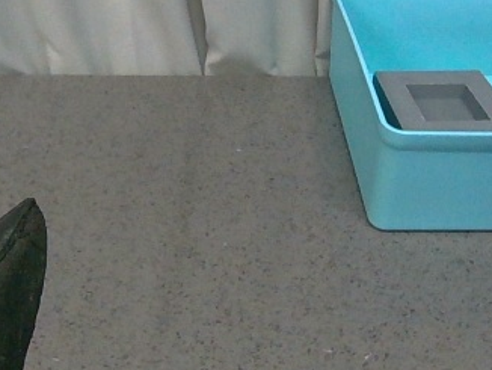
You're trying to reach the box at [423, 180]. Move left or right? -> right
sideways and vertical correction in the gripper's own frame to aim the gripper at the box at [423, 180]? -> right 12.3cm, down 19.0cm
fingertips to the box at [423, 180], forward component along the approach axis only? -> around 25.7cm
